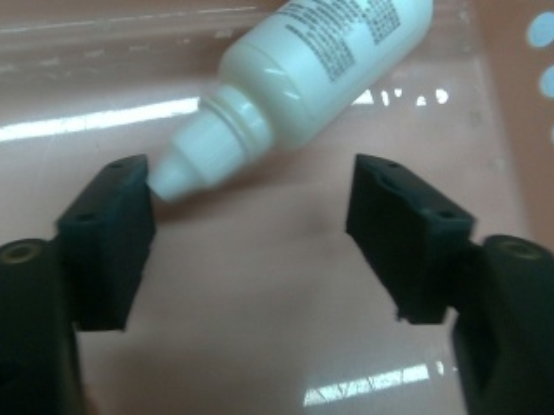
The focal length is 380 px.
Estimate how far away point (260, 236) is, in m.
0.109
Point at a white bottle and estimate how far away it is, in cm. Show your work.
Location: (298, 78)
Edge pixels: (240, 37), (322, 129)
Span in the image = sqrt((322 - 240)^2 + (129 - 37)^2) = 123 px
Actual span: about 2.9 cm
Distance = focal length * actual span / span in the image = 380 * 2.9 / 123 = 9.0 cm
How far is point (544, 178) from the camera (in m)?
0.110
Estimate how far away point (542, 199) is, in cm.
11.2
